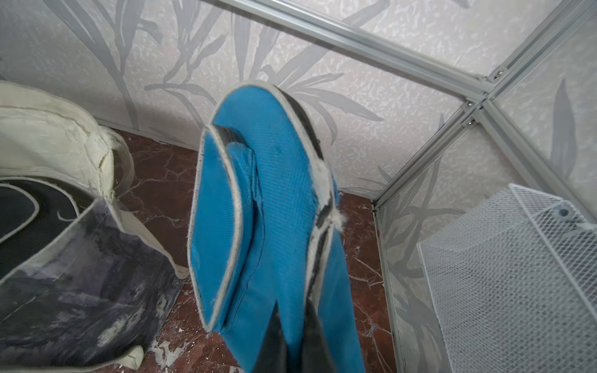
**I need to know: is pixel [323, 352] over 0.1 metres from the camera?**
nope

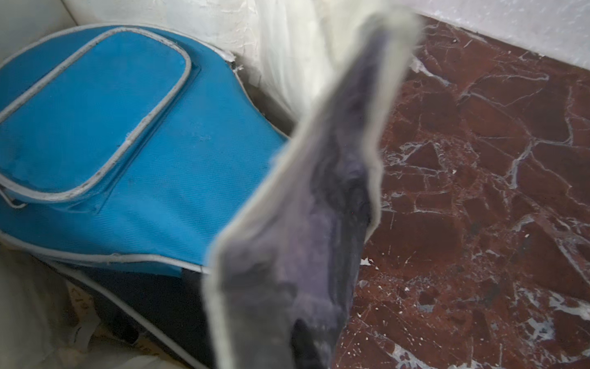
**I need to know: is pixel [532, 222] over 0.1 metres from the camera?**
yep

